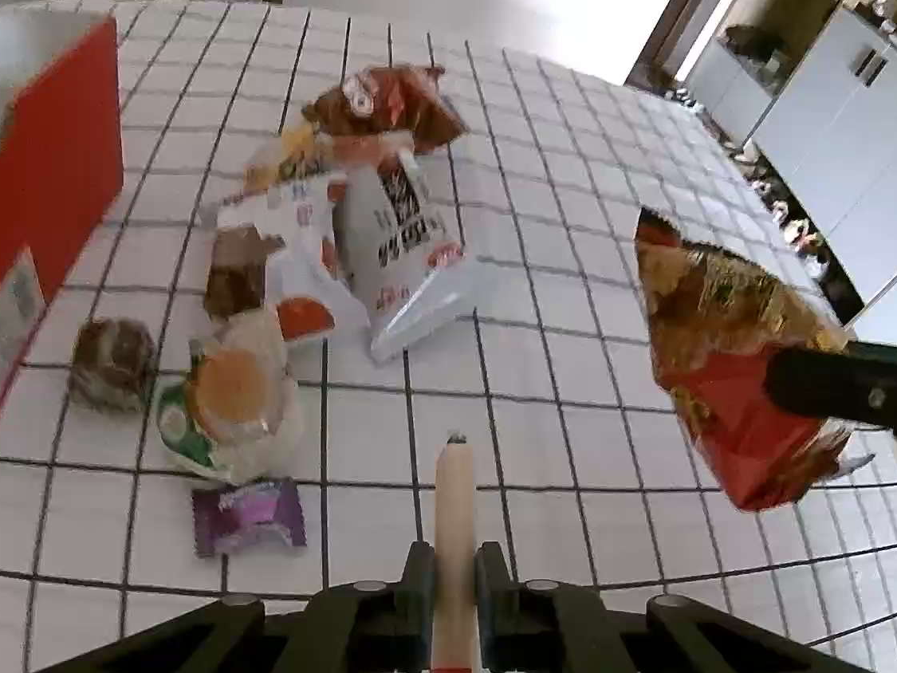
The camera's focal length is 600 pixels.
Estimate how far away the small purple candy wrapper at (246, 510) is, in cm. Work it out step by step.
True size ≈ 2.2 cm
Endpoints: (243, 485), (251, 545)
Size in pixels = √((251 − 243)² + (545 − 485)²) = 61 px
Distance from the camera = focal length × true size ÷ size in pixels = 600 × 2.2 ÷ 61 = 21.6 cm
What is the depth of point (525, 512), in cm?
25.0
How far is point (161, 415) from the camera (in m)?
0.202
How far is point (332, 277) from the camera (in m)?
0.235
